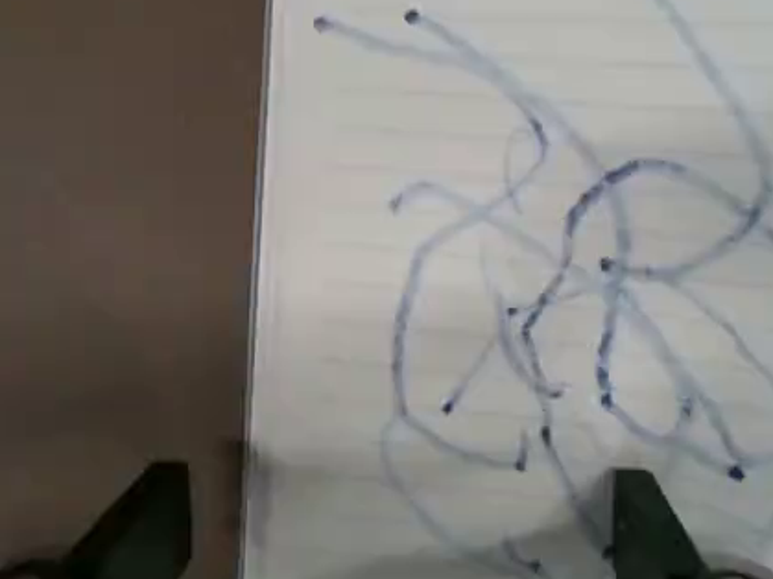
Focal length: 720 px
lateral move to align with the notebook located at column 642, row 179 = 4.7 centimeters right
